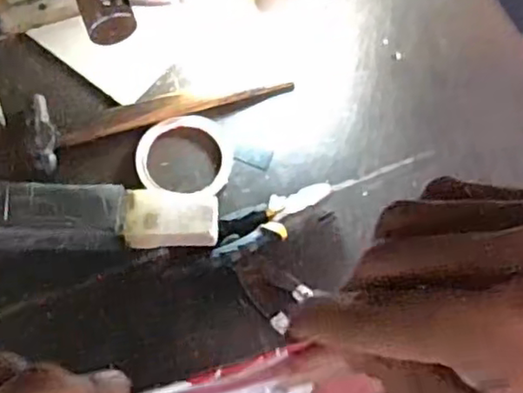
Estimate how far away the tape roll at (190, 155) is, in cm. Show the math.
Edge pixels: (134, 155), (233, 155)
Actual size ~ 9.7 cm
Size in the image = 233 - 134 = 99 px
Focal length ~ 640 px
Depth = focal length * actual size / size in the image = 640 * 9.7 / 99 = 62.7 cm
